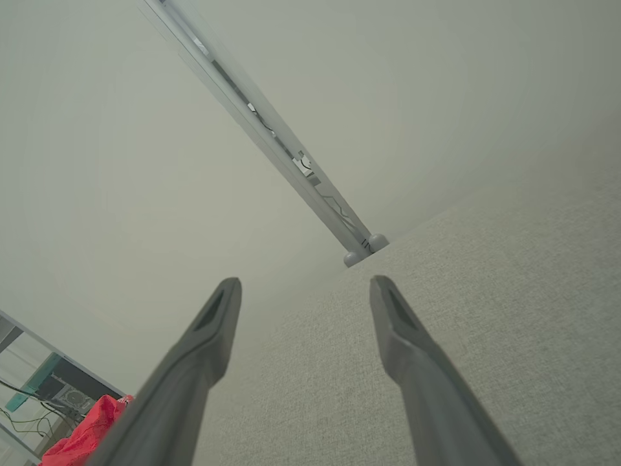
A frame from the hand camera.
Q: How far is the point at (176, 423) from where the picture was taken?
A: It's 0.060 metres away.
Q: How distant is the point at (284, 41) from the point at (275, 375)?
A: About 0.561 metres.
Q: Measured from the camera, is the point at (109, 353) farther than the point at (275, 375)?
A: yes
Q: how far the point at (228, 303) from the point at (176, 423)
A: About 0.036 metres apart.
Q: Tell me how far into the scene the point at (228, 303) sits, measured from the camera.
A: Roughly 0.092 metres.
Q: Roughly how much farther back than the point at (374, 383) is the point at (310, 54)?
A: Looks like 0.331 metres.
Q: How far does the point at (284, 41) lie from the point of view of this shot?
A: Approximately 0.584 metres.
